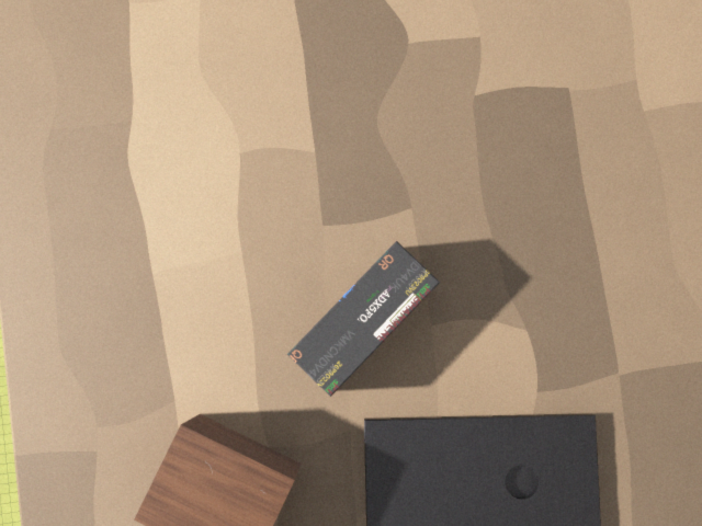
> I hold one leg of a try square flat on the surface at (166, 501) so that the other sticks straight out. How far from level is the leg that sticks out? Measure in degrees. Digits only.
90
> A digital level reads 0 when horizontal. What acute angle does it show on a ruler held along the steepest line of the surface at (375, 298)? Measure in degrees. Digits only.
0
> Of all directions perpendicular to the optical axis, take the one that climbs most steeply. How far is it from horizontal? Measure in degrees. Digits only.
5
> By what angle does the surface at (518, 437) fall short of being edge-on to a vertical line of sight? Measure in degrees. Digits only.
90
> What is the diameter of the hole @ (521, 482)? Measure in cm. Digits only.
1.9
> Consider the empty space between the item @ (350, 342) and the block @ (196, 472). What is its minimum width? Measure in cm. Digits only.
4.4
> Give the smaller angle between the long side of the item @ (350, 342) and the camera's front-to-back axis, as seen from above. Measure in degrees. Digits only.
44
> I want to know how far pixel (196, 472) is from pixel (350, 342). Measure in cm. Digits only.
10.2
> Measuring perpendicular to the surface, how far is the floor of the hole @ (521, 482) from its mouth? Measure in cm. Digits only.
0.5
